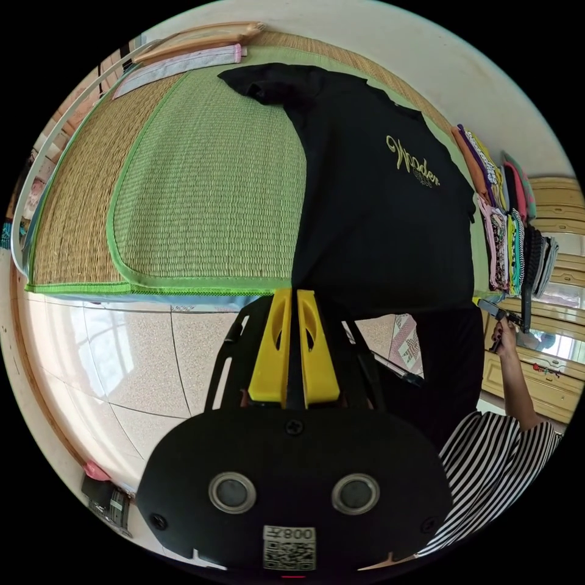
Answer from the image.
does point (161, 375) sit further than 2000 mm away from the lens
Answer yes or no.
no
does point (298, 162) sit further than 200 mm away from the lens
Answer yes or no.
yes
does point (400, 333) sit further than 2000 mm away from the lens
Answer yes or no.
no
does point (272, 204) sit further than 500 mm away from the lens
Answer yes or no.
no
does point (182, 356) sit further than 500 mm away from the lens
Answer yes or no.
yes
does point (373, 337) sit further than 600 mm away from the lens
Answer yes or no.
yes
